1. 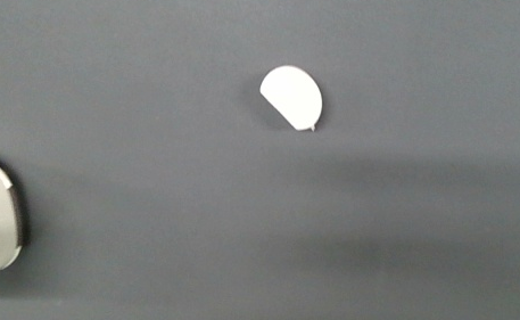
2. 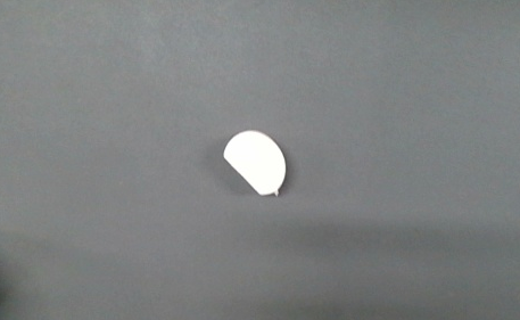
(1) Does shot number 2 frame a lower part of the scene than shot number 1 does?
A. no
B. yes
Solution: A
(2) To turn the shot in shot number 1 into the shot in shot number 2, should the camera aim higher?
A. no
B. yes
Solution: B
